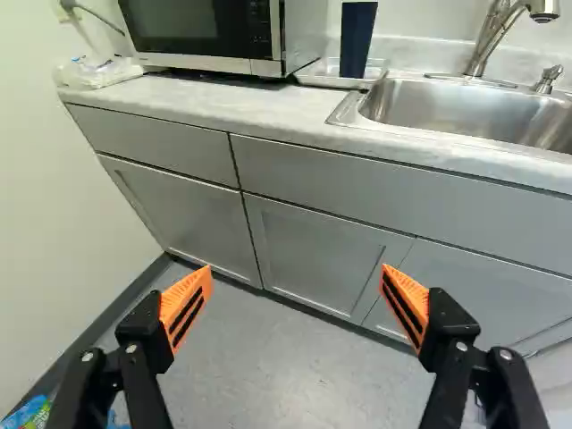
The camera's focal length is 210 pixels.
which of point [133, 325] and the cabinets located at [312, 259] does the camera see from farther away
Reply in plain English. The cabinets located at [312, 259] lies farther out.
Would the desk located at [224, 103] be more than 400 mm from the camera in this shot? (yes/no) yes
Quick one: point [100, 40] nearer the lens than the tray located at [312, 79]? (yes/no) no
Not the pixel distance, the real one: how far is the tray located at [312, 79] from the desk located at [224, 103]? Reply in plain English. They're about 252 mm apart.
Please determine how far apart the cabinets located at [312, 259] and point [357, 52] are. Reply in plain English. About 605 mm, straight-line.
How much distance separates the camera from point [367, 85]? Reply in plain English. It's 547 mm away.
